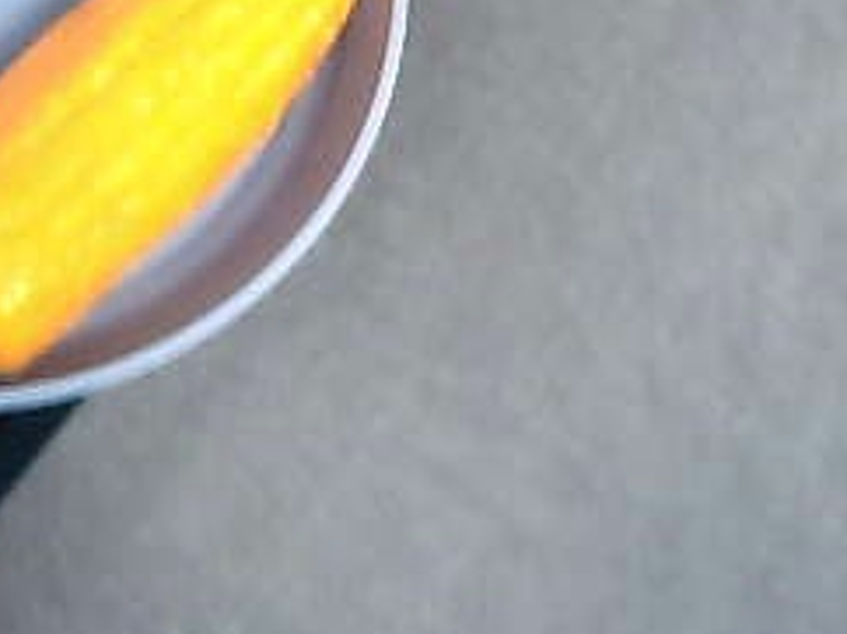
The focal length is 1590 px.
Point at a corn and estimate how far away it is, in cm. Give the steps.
Location: (110, 131)
Endpoints: (49, 26), (211, 192)
Span in pixels = sqrt((211 - 49)**2 + (192 - 26)**2) = 232 px
Actual span ~ 4.8 cm
Depth = focal length * actual span / span in pixels = 1590 * 4.8 / 232 = 32.9 cm
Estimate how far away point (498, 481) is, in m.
0.38
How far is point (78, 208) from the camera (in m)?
0.31
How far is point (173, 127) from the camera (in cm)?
32.1
